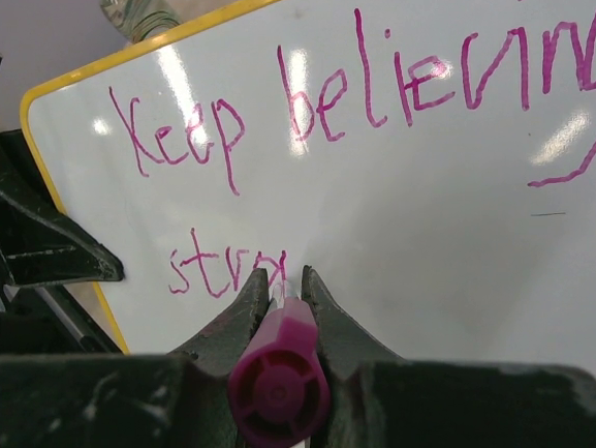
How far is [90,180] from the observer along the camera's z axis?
0.250 metres

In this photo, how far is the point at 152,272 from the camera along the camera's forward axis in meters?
0.260

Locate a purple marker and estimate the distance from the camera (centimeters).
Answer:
(280, 385), 7.0 centimeters

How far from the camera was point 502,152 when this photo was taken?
0.151 m

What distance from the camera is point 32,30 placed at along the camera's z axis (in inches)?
24.10

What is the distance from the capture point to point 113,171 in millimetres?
239

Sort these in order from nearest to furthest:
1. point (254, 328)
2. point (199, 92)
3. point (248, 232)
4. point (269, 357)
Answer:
1. point (269, 357)
2. point (254, 328)
3. point (199, 92)
4. point (248, 232)

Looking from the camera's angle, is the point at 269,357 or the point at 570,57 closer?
the point at 269,357

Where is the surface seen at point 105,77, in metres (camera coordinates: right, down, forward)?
(-0.102, -0.078, 0.213)

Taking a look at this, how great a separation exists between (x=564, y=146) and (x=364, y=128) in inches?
2.89

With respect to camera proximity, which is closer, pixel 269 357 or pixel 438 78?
pixel 269 357

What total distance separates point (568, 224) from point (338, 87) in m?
0.104

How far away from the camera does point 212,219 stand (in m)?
0.223

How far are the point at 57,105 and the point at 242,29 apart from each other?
0.441 feet

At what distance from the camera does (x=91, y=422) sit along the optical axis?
1.49 inches

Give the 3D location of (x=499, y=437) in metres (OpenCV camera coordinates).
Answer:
(0.019, 0.020, 0.037)

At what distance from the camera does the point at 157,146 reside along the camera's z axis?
218 mm

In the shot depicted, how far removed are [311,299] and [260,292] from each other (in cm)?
1.6
